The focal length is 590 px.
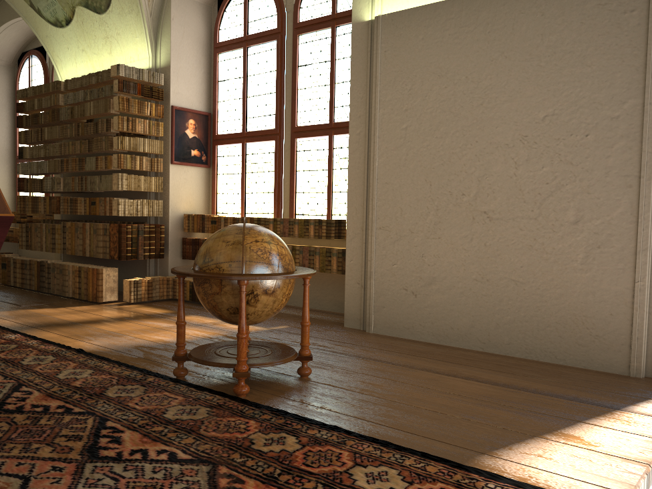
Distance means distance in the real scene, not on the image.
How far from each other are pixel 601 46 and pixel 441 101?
1.75 meters

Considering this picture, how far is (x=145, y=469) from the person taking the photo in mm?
3298

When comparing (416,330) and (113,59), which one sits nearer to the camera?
(416,330)

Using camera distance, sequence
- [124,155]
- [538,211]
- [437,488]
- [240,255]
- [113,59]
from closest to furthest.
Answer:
1. [437,488]
2. [240,255]
3. [538,211]
4. [124,155]
5. [113,59]

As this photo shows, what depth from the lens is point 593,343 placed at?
590cm

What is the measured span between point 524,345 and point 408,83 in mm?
3331

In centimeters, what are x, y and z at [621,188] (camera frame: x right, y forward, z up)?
(285, 572, 54)

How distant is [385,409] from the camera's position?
4507 mm

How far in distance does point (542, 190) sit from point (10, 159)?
1438 centimetres

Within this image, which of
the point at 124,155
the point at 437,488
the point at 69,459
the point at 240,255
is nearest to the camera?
the point at 437,488

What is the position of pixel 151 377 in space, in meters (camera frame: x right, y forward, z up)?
(-1.52, 5.14, -1.16)

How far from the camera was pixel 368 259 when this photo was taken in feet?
24.9

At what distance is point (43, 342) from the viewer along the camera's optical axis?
6468 mm

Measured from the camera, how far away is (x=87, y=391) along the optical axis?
15.4 feet

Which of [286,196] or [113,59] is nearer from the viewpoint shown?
[286,196]

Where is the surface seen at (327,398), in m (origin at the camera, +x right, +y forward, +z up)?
(0.01, 4.76, -1.24)

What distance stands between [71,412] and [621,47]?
5.77 m

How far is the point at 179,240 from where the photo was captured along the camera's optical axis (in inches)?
413

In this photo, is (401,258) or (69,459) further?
(401,258)

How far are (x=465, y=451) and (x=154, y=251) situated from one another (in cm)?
745

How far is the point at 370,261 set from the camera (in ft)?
24.8

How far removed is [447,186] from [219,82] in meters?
5.58

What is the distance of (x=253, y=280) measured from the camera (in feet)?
15.9
